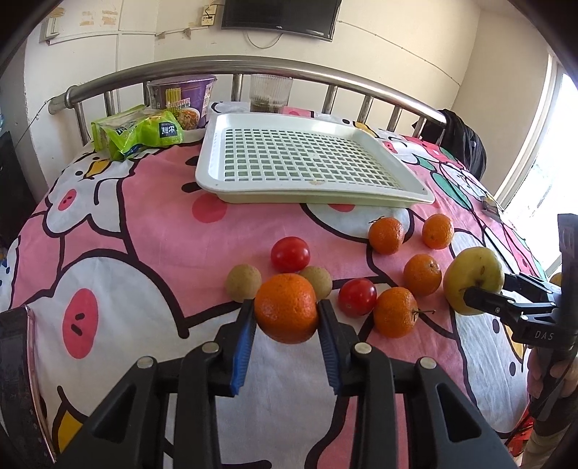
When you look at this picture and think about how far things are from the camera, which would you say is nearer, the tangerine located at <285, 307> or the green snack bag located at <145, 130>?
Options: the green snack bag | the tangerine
the tangerine
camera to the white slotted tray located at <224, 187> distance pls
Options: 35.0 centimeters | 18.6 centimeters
18.6 centimeters
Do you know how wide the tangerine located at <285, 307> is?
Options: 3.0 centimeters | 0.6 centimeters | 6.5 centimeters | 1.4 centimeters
3.0 centimeters
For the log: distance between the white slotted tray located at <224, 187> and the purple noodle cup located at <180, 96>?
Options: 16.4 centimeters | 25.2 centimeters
25.2 centimeters
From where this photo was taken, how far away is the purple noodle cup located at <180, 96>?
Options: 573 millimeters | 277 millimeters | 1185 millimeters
277 millimeters
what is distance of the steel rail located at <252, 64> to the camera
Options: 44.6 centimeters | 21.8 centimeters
44.6 centimeters
